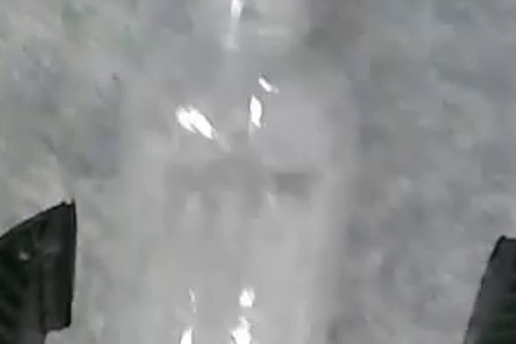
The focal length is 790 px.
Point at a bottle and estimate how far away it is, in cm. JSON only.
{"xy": [242, 129], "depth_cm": 17.0}
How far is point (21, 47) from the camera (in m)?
0.16
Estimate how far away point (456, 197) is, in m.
0.18
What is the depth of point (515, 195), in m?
0.18
